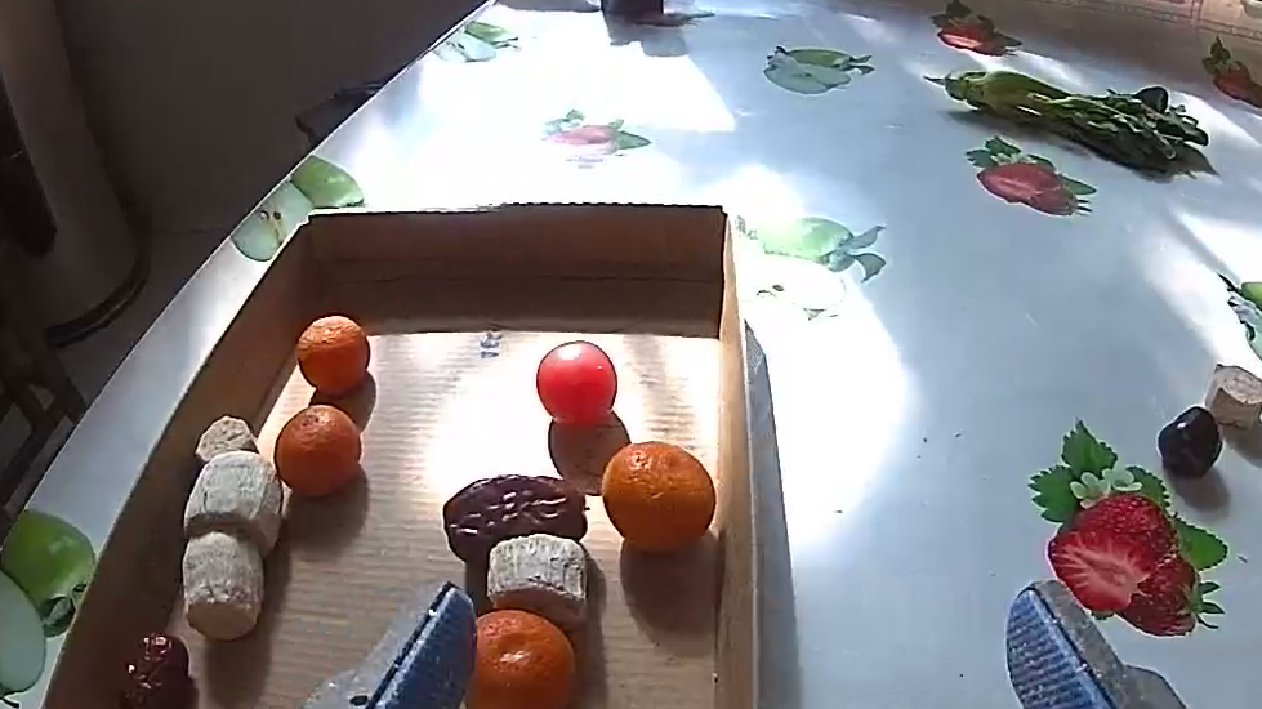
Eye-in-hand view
Q1. Which fits the blank to make this false, farther from or closer to: 'the dark round fruit located at (155, 676) is ___ the camera than the red tomato located at (578, 379)'? Answer in JSON.
A1. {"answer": "farther from"}

Q2. If this photo were mirrored left-to-right, would the dark round fruit located at (155, 676) then appear to the left of the red tomato located at (578, 379)? Answer in JSON.
A2. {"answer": "no"}

Q3. Of the red tomato located at (578, 379) and the dark round fruit located at (155, 676), is the red tomato located at (578, 379) the one that isn't nearer the camera? Answer in JSON.
A3. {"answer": "yes"}

Q4. After rotating the image 360 degrees, does the dark round fruit located at (155, 676) appear to the left of the red tomato located at (578, 379)? Answer in JSON.
A4. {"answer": "yes"}

